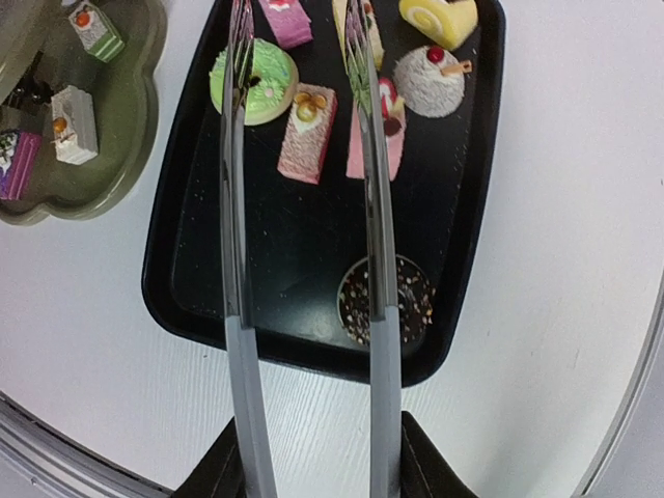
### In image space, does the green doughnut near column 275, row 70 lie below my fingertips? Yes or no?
No.

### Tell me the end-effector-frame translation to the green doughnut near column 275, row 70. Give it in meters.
Left by 0.032 m, up by 0.100 m, forward by 0.205 m.

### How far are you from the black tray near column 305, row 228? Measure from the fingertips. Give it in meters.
0.189 m.

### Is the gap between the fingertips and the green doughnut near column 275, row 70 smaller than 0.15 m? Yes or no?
No.

